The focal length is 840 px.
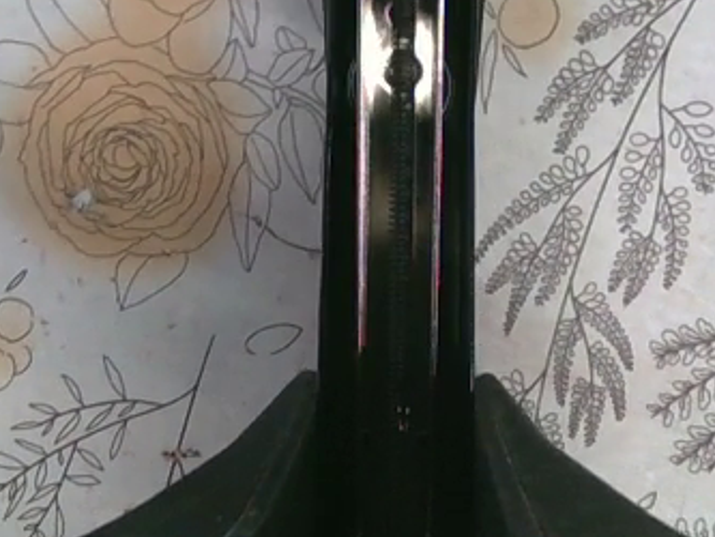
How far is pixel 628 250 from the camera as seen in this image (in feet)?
0.48

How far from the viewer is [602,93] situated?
0.15m

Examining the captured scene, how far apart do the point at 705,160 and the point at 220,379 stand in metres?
0.10

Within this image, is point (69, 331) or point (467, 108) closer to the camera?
point (467, 108)

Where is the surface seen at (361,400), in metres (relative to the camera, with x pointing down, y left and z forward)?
(0.020, -0.001, 0.126)

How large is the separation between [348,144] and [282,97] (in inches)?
1.31

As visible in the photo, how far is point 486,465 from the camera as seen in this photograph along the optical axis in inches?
3.95

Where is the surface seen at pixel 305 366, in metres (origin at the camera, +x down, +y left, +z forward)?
(0.018, 0.009, 0.155)

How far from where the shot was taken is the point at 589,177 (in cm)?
14.8

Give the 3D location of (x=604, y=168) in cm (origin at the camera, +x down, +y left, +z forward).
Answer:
(-1.8, -4.4, 14.8)

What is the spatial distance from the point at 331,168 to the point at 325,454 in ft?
0.14

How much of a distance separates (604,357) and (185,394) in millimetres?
77

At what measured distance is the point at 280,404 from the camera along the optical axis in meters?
0.13

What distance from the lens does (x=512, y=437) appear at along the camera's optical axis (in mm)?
110

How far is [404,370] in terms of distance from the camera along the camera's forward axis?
0.12 meters

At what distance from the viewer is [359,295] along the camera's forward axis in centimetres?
12.6

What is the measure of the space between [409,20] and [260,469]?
0.07 meters

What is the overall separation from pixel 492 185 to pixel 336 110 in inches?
1.45

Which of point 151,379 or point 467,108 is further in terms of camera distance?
point 151,379

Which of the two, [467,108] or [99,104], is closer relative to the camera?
[467,108]

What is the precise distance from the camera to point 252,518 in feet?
0.28
